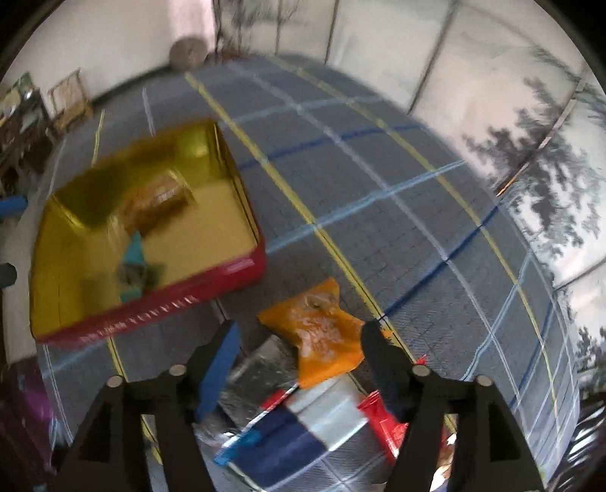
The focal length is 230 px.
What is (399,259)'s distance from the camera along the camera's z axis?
213 millimetres

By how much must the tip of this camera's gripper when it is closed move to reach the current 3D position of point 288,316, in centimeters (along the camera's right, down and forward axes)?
(-0.8, 0.1, 2.8)

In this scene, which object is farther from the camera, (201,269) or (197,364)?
(201,269)

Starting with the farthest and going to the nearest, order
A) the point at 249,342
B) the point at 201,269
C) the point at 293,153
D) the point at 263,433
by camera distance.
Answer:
the point at 293,153, the point at 201,269, the point at 249,342, the point at 263,433

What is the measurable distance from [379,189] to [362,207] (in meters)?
0.041

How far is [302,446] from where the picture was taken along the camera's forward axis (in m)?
0.124

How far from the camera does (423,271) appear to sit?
0.210 metres

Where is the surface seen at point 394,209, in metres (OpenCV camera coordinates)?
(0.106, -0.058, 0.239)

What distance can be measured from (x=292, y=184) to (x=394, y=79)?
91.5cm

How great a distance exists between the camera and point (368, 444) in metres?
0.139

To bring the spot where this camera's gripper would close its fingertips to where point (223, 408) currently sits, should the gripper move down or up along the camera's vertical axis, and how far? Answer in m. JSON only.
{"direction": "down", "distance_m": 0.058}

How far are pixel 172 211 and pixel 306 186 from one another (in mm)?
143

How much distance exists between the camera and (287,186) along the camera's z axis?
0.775 ft

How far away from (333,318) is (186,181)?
0.683 feet

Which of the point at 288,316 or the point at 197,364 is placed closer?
the point at 197,364

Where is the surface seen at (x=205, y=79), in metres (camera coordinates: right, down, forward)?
(-0.200, -0.394, 0.358)

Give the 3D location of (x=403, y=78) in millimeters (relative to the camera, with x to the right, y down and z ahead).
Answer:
(431, -746, 656)

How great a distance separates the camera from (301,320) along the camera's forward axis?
6.09 inches

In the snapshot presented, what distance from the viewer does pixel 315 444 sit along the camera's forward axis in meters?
0.126

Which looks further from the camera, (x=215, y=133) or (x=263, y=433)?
(x=215, y=133)

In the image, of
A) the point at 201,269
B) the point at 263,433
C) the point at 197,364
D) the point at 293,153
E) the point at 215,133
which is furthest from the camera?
the point at 293,153

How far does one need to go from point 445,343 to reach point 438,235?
0.398 feet

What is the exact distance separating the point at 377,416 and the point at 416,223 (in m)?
0.200

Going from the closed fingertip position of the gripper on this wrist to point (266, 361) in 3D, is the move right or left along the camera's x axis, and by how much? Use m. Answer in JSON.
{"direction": "left", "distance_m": 0.022}

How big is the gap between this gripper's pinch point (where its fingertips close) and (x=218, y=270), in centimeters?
6.0

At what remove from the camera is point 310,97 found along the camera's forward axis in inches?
13.18

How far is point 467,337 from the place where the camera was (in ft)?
0.604
